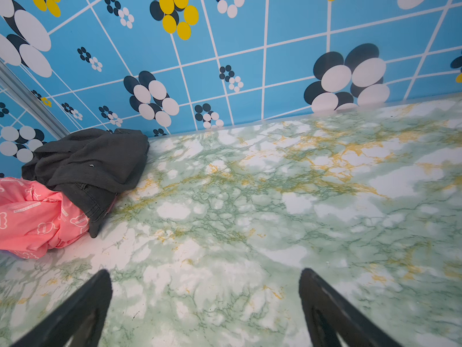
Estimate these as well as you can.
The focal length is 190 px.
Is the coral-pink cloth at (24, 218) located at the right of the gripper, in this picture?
no
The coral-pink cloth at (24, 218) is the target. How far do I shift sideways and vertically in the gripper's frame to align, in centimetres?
Shift 33.3 centimetres left and 15.4 centimetres down.
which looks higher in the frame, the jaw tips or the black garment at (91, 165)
In the frame, the black garment at (91, 165) appears higher than the jaw tips.
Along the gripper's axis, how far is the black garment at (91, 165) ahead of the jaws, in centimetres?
About 34.1 centimetres, forward only.
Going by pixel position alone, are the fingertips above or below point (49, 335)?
In the shot, the fingertips are above point (49, 335).
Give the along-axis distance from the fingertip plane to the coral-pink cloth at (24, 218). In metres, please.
0.225 metres or so.
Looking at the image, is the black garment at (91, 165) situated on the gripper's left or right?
Left, I think.
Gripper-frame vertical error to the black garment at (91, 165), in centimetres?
It's 10.7 centimetres down.
